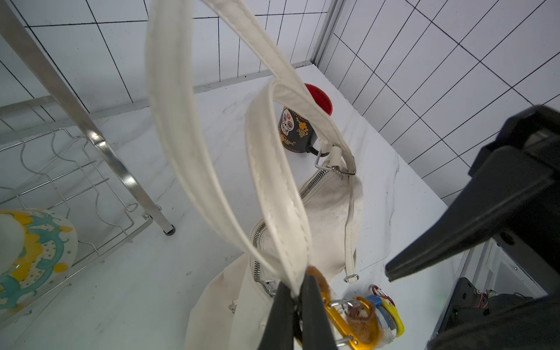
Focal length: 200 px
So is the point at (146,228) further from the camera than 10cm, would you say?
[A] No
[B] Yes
B
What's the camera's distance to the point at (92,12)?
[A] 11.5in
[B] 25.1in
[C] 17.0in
A
